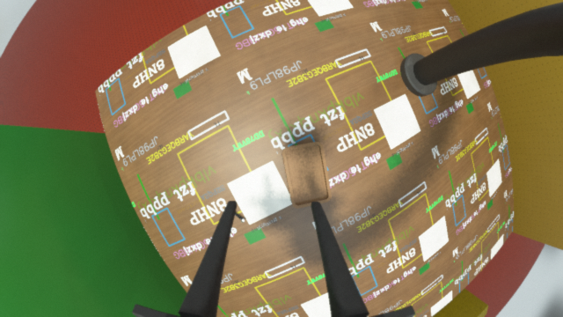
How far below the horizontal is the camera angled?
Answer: 87°
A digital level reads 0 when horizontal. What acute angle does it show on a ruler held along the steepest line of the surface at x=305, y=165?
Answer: 0°
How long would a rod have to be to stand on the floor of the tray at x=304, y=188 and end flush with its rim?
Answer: 0.8 cm
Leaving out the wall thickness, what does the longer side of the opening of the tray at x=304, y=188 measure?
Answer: 9.0 cm
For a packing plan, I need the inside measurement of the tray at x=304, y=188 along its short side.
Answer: 5.6 cm
